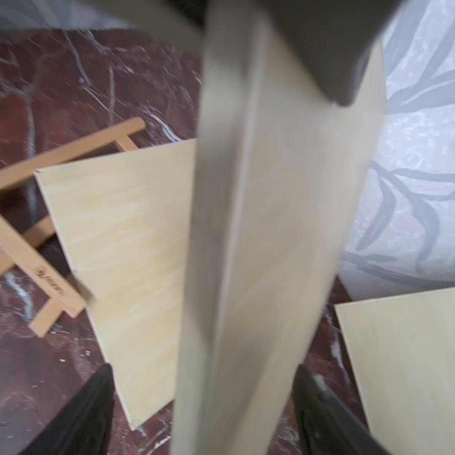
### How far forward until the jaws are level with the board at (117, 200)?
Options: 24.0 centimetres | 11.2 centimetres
24.0 centimetres

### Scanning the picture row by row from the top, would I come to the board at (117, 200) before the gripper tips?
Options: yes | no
yes

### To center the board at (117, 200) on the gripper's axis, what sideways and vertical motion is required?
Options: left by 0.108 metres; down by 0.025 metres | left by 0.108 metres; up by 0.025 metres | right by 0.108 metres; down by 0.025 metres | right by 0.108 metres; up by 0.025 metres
left by 0.108 metres; down by 0.025 metres

